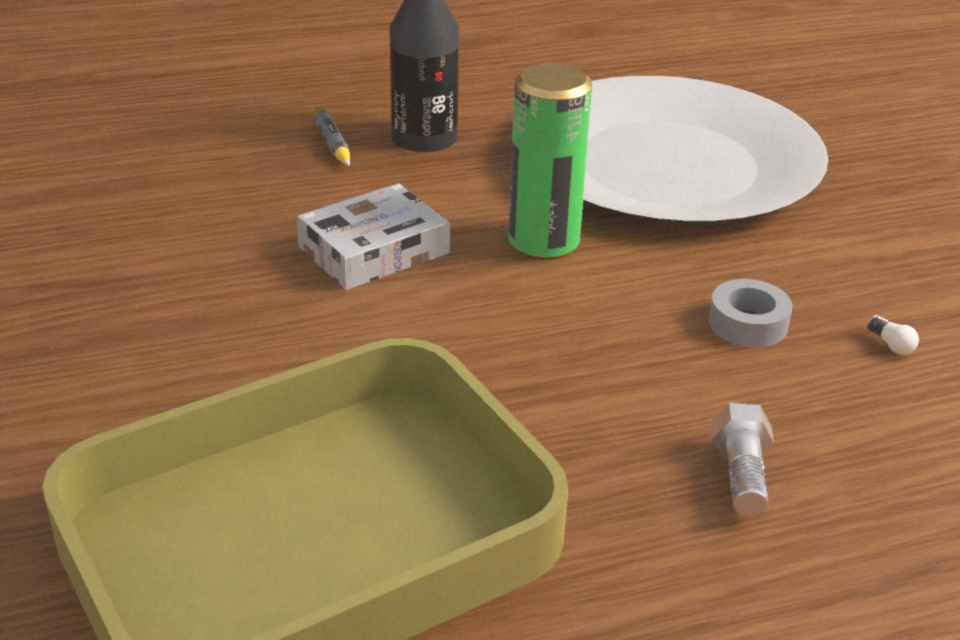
Taking depth into account, what's the distance between the marker at (331, 135) and the bolt at (744, 454)? No need to be exact. Reply in plain English. Answer: The 3D distance between the marker at (331, 135) and the bolt at (744, 454) comes to 48 cm.
closer to camera: the spot at pixel (284, 491) or the box at (373, 235)? Reply in plain English. Answer: The nearer to the camera, of the spot at pixel (284, 491) and the box at (373, 235), is the spot at pixel (284, 491).
Which one is farther, camera-wise: the bolt at (744, 454) or the marker at (331, 135)? Reply in plain English. Answer: From the camera's viewpoint, the farther of the bolt at (744, 454) and the marker at (331, 135) is the marker.
Distance of the spot at pixel (330, 486) from the lens? No need to be exact. Reply in plain English. Answer: The spot at pixel (330, 486) lies at roughly 72 cm from the camera.
